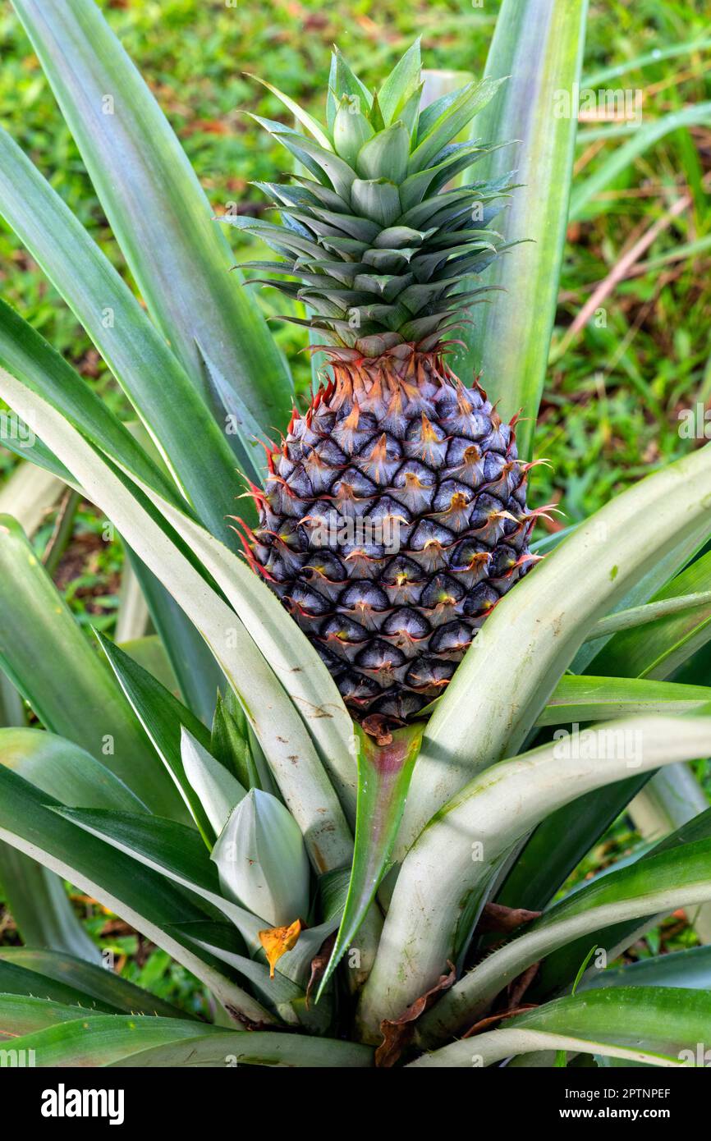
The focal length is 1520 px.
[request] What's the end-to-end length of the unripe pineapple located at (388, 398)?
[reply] 30.2 cm
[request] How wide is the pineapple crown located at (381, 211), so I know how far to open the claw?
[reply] 12.4 cm
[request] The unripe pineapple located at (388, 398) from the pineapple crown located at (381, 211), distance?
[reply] 8.3 cm
